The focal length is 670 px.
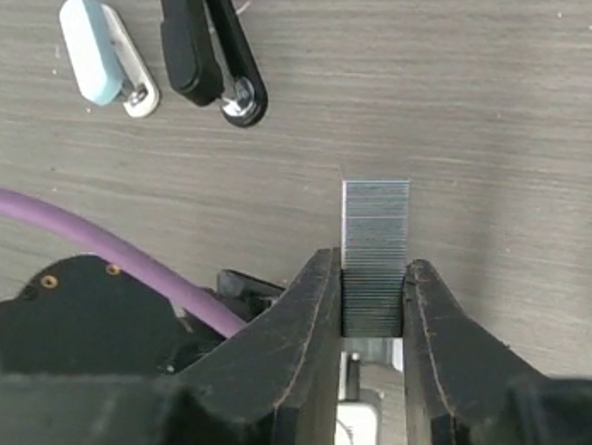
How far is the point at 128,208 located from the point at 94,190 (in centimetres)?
4.1

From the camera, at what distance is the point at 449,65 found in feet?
1.358

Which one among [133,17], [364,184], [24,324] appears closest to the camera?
[364,184]

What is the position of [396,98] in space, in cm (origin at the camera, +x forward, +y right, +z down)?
(43.2, 6.6, -8.2)

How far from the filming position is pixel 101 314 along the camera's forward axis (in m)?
0.238

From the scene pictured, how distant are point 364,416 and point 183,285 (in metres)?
0.086

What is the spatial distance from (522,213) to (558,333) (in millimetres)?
72

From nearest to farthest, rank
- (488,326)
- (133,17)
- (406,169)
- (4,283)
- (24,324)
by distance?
(24,324)
(488,326)
(406,169)
(133,17)
(4,283)

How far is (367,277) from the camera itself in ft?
0.421

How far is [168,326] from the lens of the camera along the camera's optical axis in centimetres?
24.7

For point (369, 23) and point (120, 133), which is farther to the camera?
point (120, 133)

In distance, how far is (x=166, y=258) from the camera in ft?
1.711

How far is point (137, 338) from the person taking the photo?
0.790ft

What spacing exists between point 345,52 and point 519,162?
144 millimetres

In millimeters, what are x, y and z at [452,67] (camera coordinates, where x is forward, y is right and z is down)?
(412, 100, -99)

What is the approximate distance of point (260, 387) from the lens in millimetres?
77

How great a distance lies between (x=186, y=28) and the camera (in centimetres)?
44.5

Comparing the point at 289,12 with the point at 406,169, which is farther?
the point at 289,12

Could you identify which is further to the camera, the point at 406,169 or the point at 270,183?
the point at 270,183

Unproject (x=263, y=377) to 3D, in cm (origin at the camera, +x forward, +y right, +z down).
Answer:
(8.2, -0.4, 1.9)

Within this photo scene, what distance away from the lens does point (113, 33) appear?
53.6cm

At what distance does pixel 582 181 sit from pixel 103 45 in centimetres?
35.3

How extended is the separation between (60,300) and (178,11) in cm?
28.0
